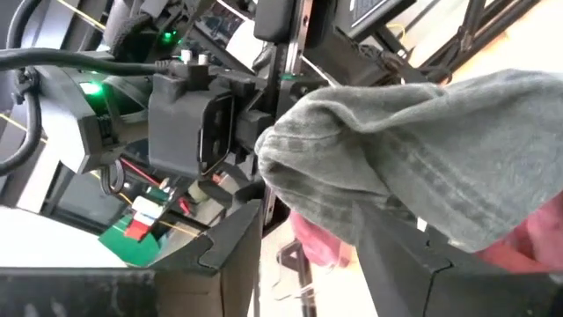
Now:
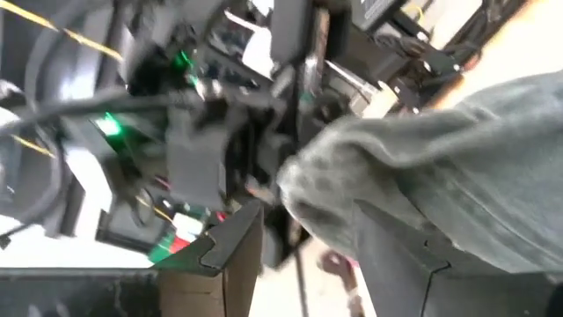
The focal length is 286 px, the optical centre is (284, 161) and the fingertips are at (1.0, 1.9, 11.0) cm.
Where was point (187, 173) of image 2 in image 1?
[167, 138]
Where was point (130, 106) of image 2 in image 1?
[115, 67]
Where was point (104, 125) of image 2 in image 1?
[86, 87]
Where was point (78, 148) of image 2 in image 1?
[55, 105]
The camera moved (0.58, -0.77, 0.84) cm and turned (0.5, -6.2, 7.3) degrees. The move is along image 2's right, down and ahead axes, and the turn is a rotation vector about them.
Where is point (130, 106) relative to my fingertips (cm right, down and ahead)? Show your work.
Match in image 1: (115, 67)
Lens distortion: small
With the camera's turn undone = (115, 67) rotated by (-0.5, 6.2, -7.3) degrees = (145, 94)
Disparity in x = 145 - 130 = 15 px
Pixels from centre = 145 - 284 = -139 px
Depth = (focal length × move right - pixels from centre × move ahead) / disparity = (286 × 0.58 - (-139) × 0.84) / 15 = (165.88 - (-116.76)) / 15 = 282.64 / 15 = 18.8 cm
Right of the camera = (x - centre x) × depth / focal length = (130 - 284) × 18.8 / 286 = -10.1 cm
Down from the camera = (y - centre y) × depth / focal length = (106 - 161) × 18.8 / 286 = -3.6 cm
Offset = (right, down, depth) - fingertips = (-10.1, -3.6, 18.8) - (1.0, 1.9, 11.0) = (-11.1, -5.5, 7.8) cm
Between the fingers? no
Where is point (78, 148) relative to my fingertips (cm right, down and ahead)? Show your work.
Match in image 1: (55, 105)
Lens distortion: small
With the camera's turn undone = (55, 105) rotated by (-0.5, 6.2, -7.3) degrees = (98, 137)
Disparity in x = 98 - 78 = 20 px
Pixels from centre = 98 - 284 = -186 px
Depth = (focal length × move right - pixels from centre × move ahead) / disparity = (286 × 0.58 - (-186) × 0.84) / 20 = (165.88 - (-156.24)) / 20 = 322.12 / 20 = 16.1 cm
Right of the camera = (x - centre x) × depth / focal length = (78 - 284) × 16.1 / 286 = -11.6 cm
Down from the camera = (y - centre y) × depth / focal length = (148 - 161) × 16.1 / 286 = -0.7 cm
Offset = (right, down, depth) - fingertips = (-11.6, -0.7, 16.1) - (1.0, 1.9, 11.0) = (-12.6, -2.6, 5.1) cm
Between the fingers? no
